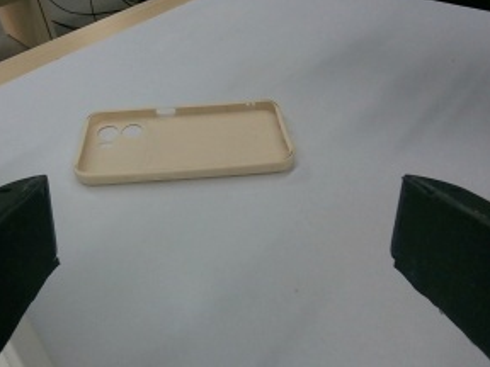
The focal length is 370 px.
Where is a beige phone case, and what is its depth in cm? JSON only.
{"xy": [208, 141], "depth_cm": 30.6}
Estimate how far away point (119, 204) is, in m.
0.26
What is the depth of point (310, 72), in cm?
37.5
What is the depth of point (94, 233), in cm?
24.6
